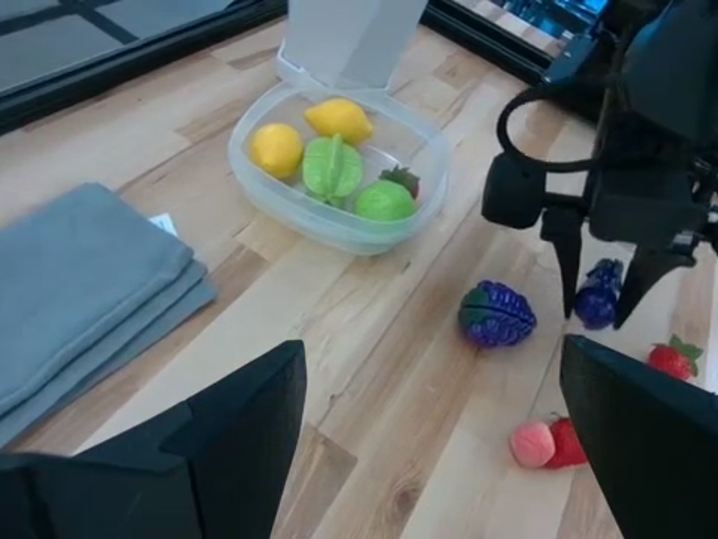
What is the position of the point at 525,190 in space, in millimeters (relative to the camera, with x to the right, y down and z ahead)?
(120, -56, 341)

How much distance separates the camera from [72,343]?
291 mm

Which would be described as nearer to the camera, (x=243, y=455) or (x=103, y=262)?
(x=243, y=455)

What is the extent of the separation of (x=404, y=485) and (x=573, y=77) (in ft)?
1.913

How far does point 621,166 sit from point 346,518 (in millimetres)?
275

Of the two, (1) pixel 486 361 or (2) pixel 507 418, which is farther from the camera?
(1) pixel 486 361

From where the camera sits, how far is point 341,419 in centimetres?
31.3

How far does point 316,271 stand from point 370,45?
0.231 metres

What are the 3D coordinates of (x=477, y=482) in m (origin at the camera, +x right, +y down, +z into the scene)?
(0.077, 0.138, 0.308)

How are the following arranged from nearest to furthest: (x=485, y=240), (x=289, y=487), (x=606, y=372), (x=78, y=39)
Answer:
(x=606, y=372) → (x=289, y=487) → (x=485, y=240) → (x=78, y=39)

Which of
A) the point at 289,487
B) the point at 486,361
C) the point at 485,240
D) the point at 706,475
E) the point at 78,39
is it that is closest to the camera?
the point at 706,475

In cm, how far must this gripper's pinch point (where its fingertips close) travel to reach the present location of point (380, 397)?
23.0

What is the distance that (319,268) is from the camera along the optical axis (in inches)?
15.02

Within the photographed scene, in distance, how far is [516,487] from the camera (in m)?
0.312

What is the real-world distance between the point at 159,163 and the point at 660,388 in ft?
1.339

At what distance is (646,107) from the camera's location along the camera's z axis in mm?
248

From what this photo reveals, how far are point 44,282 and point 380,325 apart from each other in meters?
0.222

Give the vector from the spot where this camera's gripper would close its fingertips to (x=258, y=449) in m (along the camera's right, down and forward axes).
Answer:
(-0.033, 0.009, -0.030)

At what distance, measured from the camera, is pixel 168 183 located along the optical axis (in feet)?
1.300

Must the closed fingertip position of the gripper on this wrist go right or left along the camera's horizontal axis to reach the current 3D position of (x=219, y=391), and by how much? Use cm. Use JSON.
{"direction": "left", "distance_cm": 3.9}

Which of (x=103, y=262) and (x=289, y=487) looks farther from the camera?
(x=103, y=262)

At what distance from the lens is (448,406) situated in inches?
13.23

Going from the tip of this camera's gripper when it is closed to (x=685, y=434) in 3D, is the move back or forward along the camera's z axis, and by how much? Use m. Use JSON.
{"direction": "back", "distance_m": 0.045}

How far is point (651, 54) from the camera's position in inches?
9.28

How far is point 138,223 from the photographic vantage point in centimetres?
34.8

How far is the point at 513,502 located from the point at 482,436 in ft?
0.147

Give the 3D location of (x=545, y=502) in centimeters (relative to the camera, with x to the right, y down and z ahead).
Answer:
(12.3, 15.4, 31.0)
